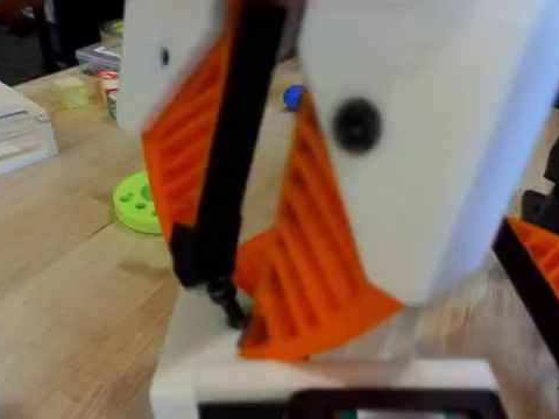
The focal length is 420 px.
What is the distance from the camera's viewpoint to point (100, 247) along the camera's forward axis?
38.7 cm

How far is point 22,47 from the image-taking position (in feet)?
9.262

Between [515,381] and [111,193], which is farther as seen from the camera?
[111,193]

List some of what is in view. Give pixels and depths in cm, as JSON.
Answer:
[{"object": "holder", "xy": [315, 378], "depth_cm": 11.4}]

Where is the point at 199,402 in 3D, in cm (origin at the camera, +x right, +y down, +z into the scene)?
(-2.0, 4.8, 10.7)

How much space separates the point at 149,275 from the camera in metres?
0.368

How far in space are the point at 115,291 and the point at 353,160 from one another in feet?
1.033

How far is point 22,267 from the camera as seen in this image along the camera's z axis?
0.361 meters

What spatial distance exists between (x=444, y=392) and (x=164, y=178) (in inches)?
4.37

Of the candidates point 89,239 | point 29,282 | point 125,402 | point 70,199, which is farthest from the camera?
point 70,199

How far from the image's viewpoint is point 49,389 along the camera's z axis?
282 mm

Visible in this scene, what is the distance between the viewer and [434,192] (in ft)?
0.244

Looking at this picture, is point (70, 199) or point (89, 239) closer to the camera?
point (89, 239)

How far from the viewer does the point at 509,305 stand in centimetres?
38.4

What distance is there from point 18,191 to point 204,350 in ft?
1.280

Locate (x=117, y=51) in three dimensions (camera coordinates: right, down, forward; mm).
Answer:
(-249, -242, 667)

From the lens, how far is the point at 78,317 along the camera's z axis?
32.7 cm
